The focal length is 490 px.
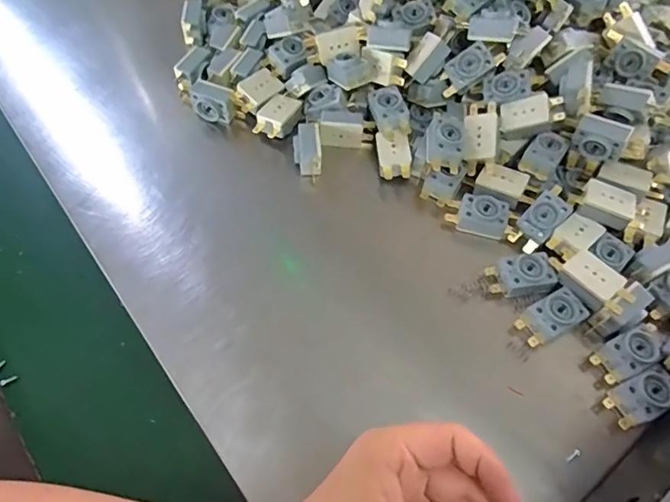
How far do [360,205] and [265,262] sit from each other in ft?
0.32

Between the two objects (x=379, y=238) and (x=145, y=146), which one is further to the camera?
(x=145, y=146)

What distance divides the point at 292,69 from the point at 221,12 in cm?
12.6

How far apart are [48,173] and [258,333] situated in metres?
0.23

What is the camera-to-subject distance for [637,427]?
0.33 metres

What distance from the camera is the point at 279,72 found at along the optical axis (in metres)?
0.46

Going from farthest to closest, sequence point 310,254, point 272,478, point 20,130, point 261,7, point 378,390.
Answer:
point 261,7 > point 20,130 > point 310,254 > point 378,390 > point 272,478

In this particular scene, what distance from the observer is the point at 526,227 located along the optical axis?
389 mm

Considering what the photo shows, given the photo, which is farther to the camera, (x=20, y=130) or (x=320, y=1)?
(x=320, y=1)

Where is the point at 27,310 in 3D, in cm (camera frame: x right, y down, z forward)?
(-23.8, 4.6, 38.0)

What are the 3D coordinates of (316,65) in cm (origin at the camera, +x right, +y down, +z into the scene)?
(-1.7, -17.1, 45.5)

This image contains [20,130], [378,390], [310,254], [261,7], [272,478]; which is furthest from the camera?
[261,7]

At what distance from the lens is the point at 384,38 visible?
43.1cm

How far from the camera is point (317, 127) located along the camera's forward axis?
1.395 ft

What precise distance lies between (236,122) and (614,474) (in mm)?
402

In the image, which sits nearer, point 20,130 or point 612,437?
point 612,437

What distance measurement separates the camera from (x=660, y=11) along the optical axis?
1.546ft

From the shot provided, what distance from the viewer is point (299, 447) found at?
1.057ft

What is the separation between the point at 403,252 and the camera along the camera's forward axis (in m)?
0.40

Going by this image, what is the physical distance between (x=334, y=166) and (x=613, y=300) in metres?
0.24

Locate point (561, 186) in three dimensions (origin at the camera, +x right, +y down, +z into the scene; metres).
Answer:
(0.186, -0.053, 0.405)

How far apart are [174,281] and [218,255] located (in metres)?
0.04

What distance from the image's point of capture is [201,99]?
443mm
